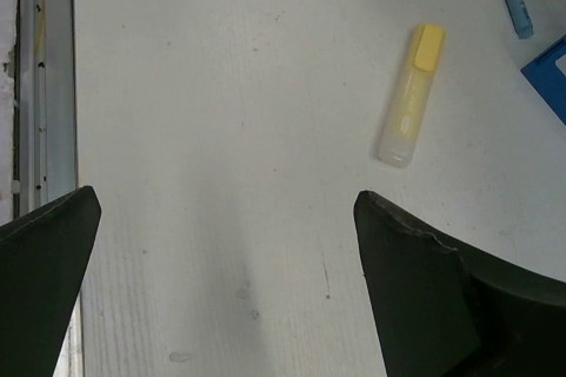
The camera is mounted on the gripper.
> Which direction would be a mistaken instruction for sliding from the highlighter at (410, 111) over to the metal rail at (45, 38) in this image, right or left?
right
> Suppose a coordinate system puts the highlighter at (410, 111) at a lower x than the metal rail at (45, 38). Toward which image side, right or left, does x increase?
left
